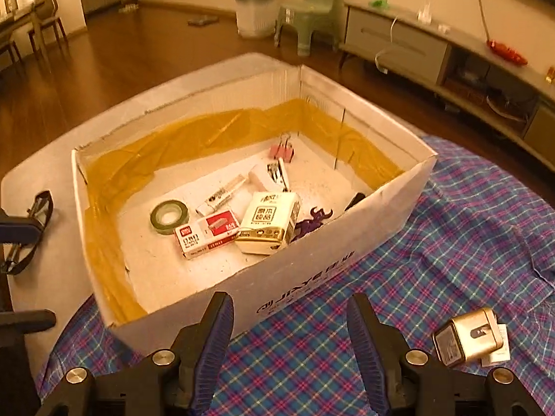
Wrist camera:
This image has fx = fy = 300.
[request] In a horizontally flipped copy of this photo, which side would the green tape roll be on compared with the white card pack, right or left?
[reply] right
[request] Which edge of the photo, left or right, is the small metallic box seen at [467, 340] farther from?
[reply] left
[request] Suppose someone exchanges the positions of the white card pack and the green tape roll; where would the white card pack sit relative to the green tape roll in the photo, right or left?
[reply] left
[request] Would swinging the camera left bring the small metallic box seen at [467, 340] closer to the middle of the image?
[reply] no
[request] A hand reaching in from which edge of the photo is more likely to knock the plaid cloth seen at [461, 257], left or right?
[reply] right
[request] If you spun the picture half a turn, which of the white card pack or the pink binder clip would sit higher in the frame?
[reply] the white card pack
